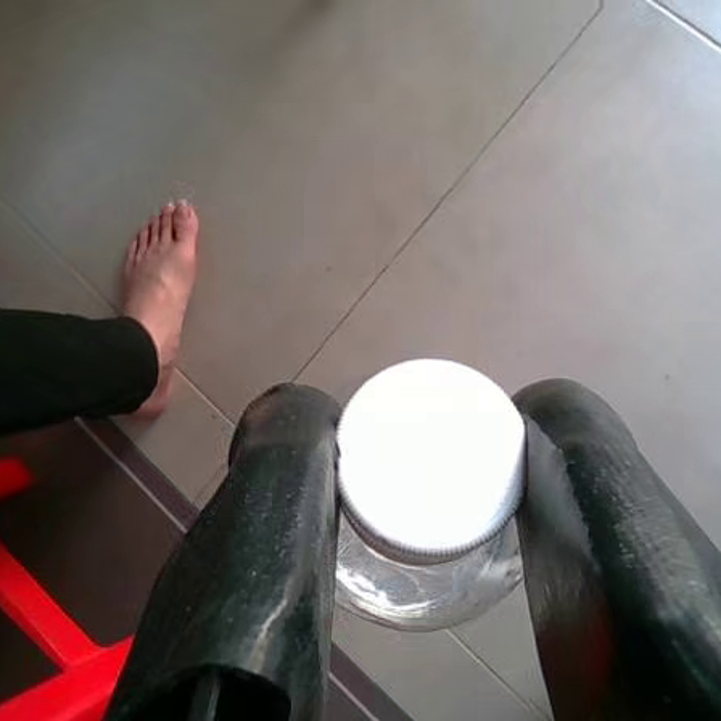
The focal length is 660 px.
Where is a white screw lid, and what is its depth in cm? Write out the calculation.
Pixel: (432, 457)
Edges: (431, 359), (431, 560)
Apparent size = 560 − 359 = 201 px
Real size ≈ 2.8 cm
Depth = focal length × real size / apparent size = 660 × 2.8 / 201 = 9.2 cm
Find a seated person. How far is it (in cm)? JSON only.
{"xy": [160, 290], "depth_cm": 69.5}
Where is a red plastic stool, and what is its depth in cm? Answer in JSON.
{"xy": [34, 712], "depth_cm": 53.2}
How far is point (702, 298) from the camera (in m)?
0.604
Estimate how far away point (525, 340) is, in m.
0.639
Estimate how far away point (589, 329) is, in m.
0.624
